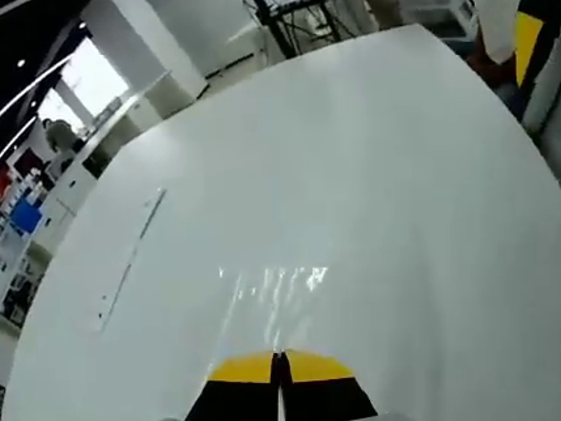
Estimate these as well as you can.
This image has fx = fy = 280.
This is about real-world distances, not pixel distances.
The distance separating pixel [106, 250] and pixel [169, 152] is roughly 28.3 cm.
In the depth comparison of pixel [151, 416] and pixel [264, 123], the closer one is pixel [151, 416].
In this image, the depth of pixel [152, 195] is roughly 51.7 cm.
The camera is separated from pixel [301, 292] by 23.1 cm.
